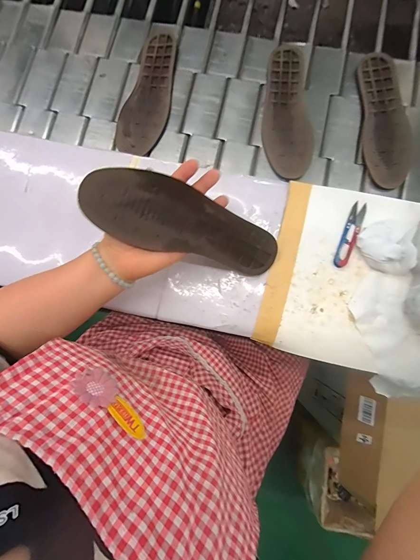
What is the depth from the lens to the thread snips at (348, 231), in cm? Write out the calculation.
Edges: (364, 203), (340, 268)
Real span parallel to the image plane ~ 10.1 cm
Span in the image = sqrt((364 - 340)**2 + (268 - 203)**2) = 69 px
Focal length ~ 270 px
Distance from the camera = focal length * real span / span in the image = 270 * 10.1 / 69 = 39.5 cm
